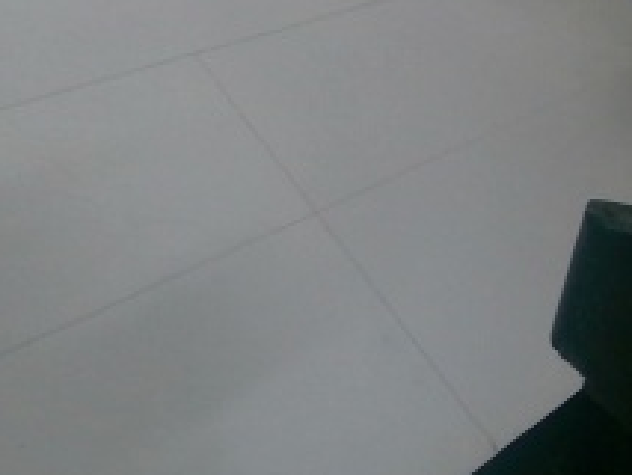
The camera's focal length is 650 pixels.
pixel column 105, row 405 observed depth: 18.9 centimetres
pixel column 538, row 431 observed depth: 24.2 centimetres
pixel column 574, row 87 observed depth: 36.4 centimetres
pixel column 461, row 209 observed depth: 28.9 centimetres
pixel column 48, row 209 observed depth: 21.9 centimetres
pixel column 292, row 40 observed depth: 31.2 centimetres
